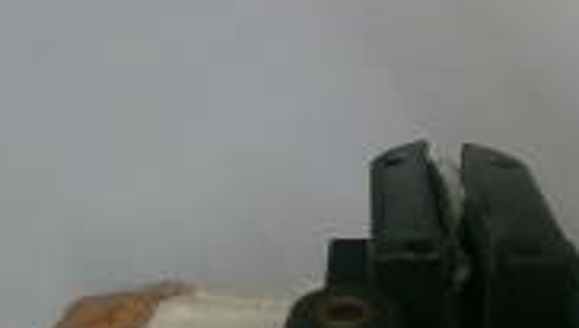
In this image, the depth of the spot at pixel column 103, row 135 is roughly 8.1 in.
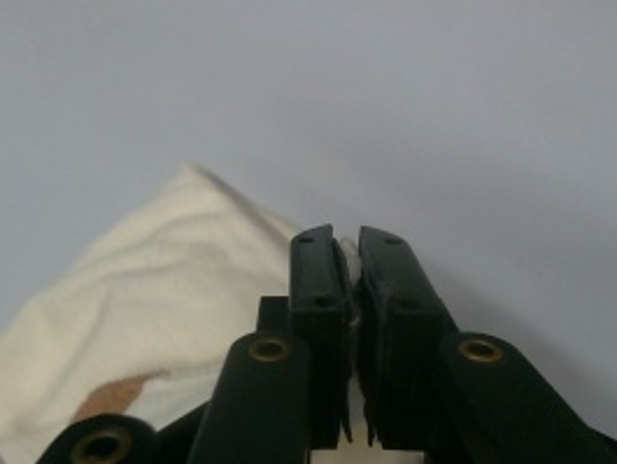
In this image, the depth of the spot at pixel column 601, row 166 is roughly 6.2 in.
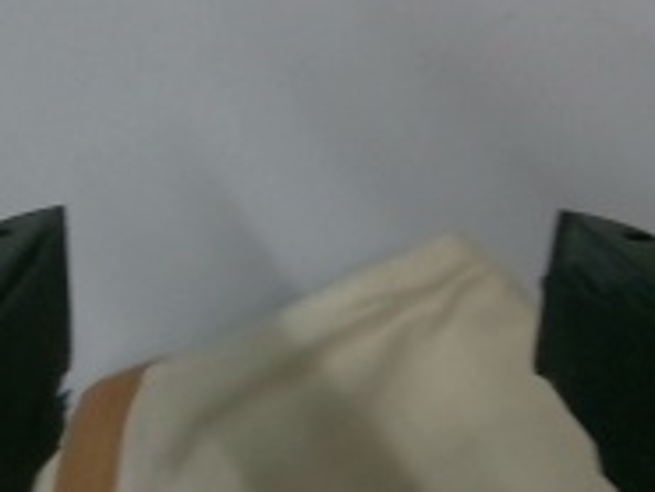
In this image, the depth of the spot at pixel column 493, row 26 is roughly 7.1 in.
